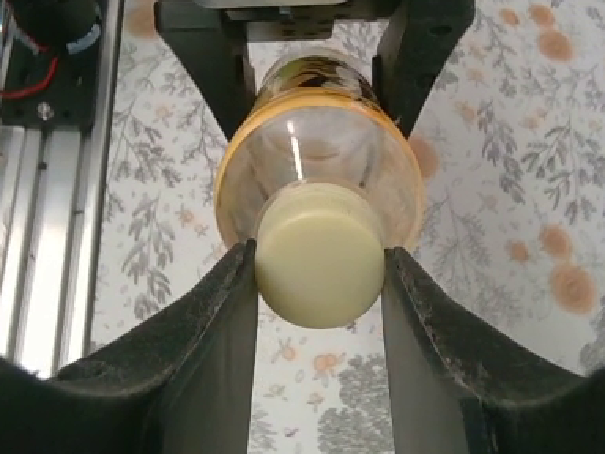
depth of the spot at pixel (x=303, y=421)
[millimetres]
442
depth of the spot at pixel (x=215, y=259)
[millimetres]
478
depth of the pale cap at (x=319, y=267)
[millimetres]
144
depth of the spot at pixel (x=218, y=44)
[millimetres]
207
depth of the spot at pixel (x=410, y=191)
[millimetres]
178
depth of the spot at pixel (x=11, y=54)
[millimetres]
508
